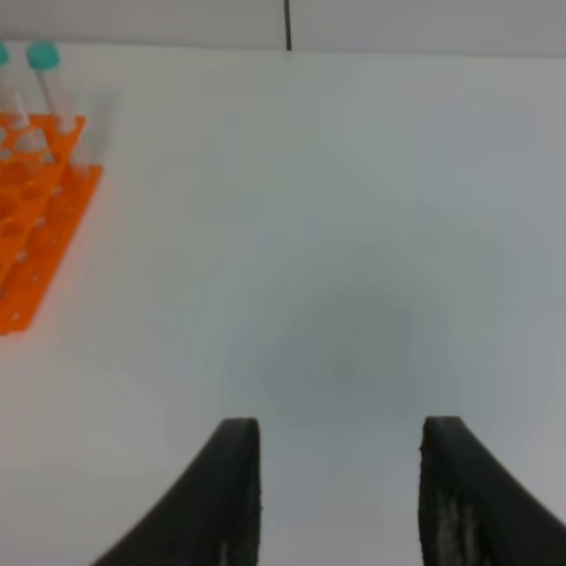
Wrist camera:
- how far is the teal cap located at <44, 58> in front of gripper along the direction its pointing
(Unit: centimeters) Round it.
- Roughly 39 cm
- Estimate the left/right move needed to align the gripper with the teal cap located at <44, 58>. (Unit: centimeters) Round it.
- Left: 18 cm
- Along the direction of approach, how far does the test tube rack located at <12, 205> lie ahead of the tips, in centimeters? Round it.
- Roughly 35 cm
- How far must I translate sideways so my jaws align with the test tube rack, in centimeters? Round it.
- Left: 20 cm
